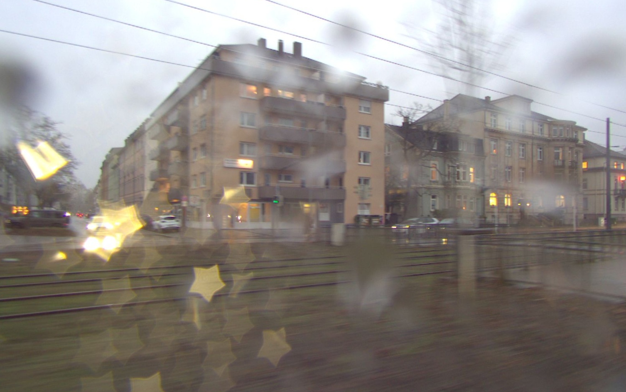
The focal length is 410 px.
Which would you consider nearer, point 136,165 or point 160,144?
point 160,144

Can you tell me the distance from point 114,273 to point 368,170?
37.8 metres

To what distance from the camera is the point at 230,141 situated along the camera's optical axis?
38707mm

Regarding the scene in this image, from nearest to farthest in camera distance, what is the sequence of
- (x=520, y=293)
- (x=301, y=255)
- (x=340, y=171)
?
1. (x=520, y=293)
2. (x=301, y=255)
3. (x=340, y=171)

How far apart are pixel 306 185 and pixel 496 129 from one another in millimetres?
35280

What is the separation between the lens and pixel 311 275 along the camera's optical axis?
9960 mm

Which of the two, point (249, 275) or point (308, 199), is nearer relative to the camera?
point (249, 275)

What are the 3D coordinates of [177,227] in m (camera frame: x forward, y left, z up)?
(37.63, 12.60, -2.85)

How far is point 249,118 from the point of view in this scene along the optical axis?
4004 cm

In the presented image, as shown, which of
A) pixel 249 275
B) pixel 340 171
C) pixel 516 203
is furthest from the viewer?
pixel 516 203

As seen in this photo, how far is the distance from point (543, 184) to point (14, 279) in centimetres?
7377

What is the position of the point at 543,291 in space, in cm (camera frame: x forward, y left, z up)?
(752, -420, -167)

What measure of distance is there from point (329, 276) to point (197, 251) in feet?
22.4

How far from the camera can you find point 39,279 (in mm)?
9208

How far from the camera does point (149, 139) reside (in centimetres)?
6262

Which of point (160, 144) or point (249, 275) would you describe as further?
point (160, 144)

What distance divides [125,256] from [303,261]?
19.8ft

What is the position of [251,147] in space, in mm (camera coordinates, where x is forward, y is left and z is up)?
(40136, 6079, 4536)

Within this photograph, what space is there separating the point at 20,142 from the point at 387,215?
1527 inches

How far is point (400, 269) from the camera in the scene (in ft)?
36.8

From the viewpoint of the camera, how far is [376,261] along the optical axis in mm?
12785

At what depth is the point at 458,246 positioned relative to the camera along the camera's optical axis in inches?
219

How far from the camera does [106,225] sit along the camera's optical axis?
33.3 metres
